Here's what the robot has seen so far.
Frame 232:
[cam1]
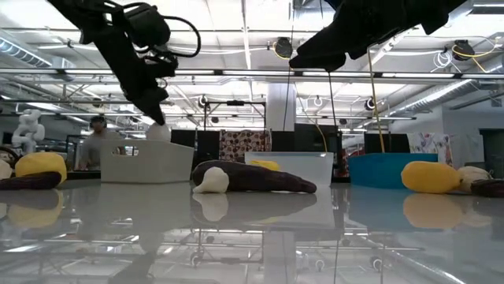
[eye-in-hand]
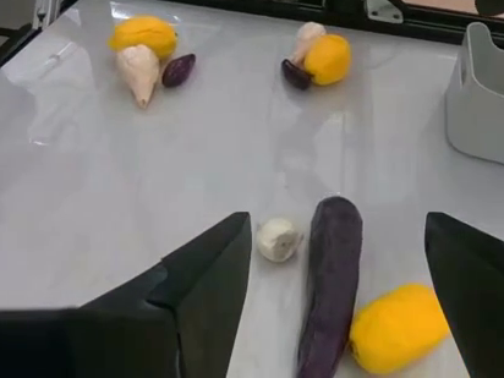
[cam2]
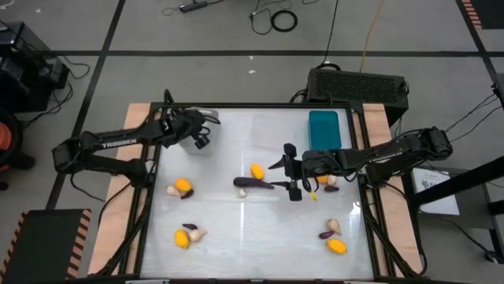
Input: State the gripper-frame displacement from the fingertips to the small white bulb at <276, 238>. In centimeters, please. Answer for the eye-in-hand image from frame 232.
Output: left by 2.9, down by 9.4, forward by 14.9
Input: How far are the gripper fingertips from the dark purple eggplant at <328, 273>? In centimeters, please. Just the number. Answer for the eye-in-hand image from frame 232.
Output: 15.7
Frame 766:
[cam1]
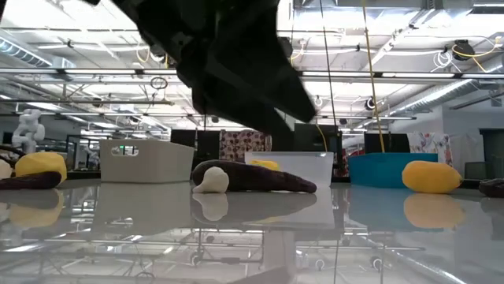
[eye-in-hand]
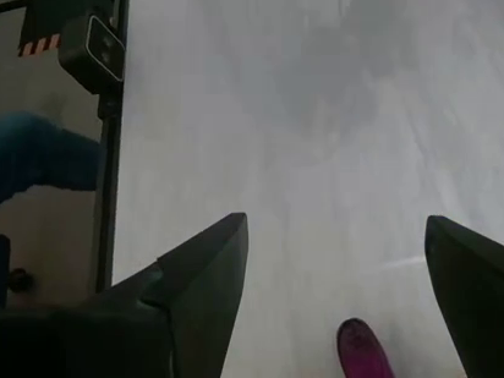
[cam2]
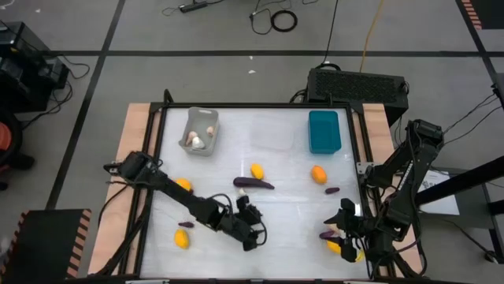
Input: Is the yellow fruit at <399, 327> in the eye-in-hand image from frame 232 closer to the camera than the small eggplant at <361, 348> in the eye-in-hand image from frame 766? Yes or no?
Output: No
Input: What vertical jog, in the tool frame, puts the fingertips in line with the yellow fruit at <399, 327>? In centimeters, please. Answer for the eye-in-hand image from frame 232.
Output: down by 11.7
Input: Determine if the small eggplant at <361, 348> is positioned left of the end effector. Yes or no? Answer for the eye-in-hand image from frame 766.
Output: No
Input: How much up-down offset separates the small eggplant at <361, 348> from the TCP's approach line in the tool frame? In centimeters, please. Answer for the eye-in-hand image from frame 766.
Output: down by 10.0
